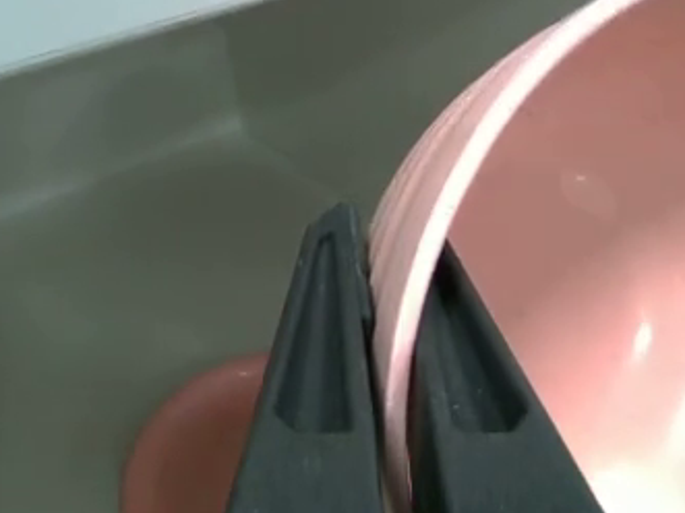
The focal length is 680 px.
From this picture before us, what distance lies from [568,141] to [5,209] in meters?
0.552

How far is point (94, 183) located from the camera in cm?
61.3

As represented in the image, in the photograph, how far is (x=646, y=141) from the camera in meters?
0.147

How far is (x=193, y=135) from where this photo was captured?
658 millimetres

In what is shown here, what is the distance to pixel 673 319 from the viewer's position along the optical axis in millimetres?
164

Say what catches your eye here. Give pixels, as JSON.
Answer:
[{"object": "pink plate", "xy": [187, 503]}]

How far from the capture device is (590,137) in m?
0.145

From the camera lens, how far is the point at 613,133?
14.5cm

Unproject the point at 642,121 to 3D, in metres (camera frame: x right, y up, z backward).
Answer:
(0.063, 0.028, -0.143)

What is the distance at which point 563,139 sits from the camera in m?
0.145

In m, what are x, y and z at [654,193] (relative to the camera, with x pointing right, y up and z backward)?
(0.071, 0.014, -0.155)

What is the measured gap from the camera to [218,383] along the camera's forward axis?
0.359 metres
